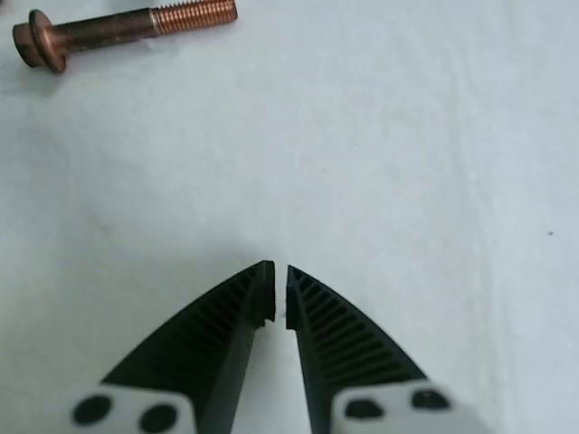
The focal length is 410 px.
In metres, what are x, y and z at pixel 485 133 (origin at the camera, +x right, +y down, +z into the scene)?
(0.067, -0.030, 0.145)

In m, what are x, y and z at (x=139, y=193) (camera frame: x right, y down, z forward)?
(-0.055, -0.008, 0.143)

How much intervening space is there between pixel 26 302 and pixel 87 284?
2.1 cm

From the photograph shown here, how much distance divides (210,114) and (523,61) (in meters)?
0.115

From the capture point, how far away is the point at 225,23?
150 millimetres

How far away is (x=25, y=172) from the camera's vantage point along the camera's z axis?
0.144 m

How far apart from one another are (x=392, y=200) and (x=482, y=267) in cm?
3.8

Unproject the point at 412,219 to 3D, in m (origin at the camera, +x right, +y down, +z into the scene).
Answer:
(0.040, 0.001, 0.142)

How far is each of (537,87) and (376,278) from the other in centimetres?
9.0

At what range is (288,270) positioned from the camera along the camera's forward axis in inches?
5.18

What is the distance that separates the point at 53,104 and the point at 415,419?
0.499 ft

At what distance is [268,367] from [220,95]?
97 mm

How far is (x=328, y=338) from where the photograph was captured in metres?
0.099

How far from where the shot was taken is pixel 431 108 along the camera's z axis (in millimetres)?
147

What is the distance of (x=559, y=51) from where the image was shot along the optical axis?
149mm

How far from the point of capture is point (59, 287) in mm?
139

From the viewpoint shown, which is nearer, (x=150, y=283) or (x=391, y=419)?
(x=391, y=419)

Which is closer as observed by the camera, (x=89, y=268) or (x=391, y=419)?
(x=391, y=419)

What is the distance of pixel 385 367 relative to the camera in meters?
0.089

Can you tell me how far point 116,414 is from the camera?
72mm
